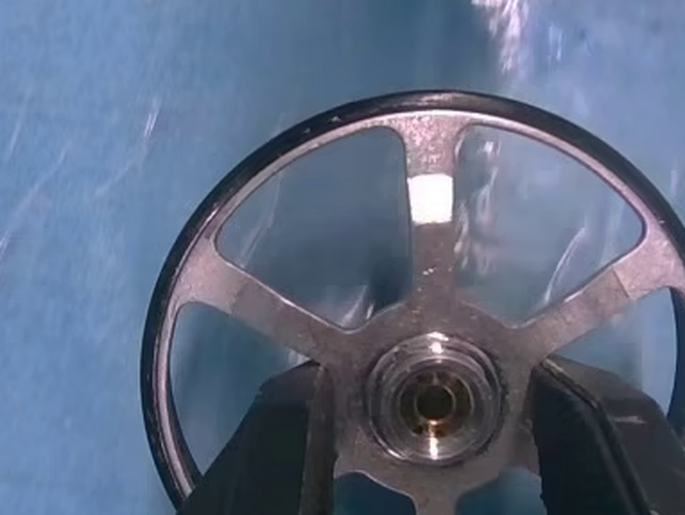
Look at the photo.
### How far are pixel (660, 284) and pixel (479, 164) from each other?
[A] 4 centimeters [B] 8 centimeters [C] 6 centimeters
[C]

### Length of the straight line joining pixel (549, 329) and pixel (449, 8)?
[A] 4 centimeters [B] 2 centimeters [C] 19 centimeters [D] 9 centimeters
[D]

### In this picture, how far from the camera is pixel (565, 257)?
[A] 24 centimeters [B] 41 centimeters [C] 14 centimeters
[C]

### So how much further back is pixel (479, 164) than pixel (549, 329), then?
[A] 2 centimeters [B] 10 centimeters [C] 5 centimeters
[C]

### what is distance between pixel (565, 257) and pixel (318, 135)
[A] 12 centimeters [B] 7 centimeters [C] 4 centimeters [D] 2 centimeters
[B]

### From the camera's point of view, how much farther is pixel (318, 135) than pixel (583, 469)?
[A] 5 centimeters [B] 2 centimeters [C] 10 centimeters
[B]

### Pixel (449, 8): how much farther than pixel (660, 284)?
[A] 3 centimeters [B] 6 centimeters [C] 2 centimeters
[B]

